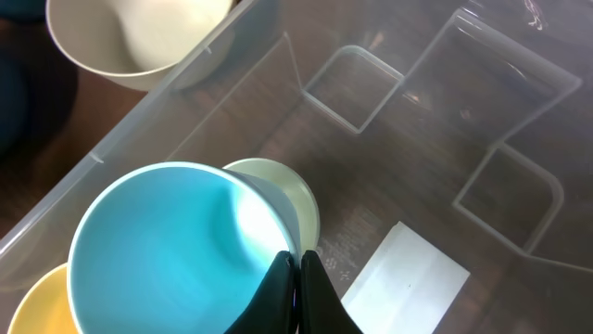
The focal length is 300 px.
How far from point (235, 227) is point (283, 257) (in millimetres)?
84

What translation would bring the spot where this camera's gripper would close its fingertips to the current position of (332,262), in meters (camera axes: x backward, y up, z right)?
(-0.163, -0.048, 0.033)

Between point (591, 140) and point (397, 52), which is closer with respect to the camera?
point (591, 140)

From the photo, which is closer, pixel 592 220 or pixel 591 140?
pixel 591 140

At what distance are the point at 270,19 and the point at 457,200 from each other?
216mm

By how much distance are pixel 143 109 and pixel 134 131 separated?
0.01m

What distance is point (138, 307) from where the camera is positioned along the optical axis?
11.3cm

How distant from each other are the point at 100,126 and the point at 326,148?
8.94 inches

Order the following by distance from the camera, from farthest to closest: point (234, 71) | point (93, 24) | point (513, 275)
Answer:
point (93, 24)
point (513, 275)
point (234, 71)

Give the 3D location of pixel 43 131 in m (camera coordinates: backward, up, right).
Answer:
(-0.302, 0.035, -0.254)

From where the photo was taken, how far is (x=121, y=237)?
112mm

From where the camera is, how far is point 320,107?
0.29 m

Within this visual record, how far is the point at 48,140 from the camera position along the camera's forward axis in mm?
299

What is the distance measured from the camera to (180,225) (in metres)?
0.14

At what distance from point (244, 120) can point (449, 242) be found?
217 mm

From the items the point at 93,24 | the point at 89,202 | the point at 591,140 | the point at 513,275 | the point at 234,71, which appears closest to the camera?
the point at 89,202

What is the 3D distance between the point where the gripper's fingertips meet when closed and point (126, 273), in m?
0.07

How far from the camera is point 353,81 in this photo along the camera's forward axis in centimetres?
30.0

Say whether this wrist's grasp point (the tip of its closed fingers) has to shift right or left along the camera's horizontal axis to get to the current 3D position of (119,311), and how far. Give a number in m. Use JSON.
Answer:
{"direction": "left", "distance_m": 0.062}

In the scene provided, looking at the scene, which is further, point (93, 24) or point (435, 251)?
point (93, 24)

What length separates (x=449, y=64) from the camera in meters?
0.24

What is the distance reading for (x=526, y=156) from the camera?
0.27 meters

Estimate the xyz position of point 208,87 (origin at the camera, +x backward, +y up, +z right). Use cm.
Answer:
(-18.1, 4.7, -5.2)

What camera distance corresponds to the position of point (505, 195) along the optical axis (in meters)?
0.26

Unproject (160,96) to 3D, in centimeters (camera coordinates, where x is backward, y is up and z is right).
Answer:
(-15.8, 3.7, -7.0)

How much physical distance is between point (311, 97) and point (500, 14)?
0.16 metres

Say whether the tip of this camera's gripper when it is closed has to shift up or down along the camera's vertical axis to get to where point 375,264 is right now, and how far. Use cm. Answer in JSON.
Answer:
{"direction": "down", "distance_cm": 4.9}
